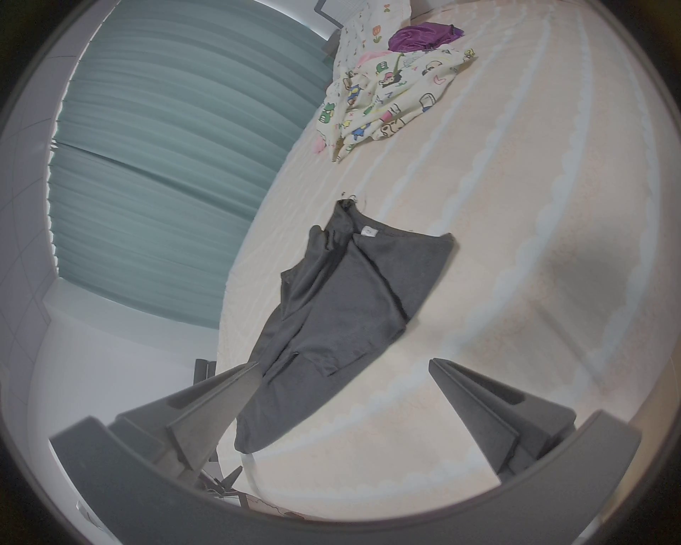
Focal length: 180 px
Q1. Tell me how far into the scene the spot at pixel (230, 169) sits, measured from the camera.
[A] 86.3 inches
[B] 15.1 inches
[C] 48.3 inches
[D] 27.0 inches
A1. [C] 48.3 inches

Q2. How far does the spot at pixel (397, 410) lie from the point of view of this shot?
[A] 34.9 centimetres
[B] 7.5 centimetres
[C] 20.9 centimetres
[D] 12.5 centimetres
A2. [D] 12.5 centimetres

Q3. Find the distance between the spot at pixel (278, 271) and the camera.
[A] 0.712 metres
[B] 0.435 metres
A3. [B] 0.435 metres

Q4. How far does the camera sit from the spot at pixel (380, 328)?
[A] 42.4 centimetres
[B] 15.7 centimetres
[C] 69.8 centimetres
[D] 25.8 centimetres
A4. [B] 15.7 centimetres

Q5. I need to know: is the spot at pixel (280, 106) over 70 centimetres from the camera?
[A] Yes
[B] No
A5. [A] Yes

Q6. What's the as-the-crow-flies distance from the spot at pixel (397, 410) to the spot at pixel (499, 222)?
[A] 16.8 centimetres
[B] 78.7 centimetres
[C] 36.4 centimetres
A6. [A] 16.8 centimetres

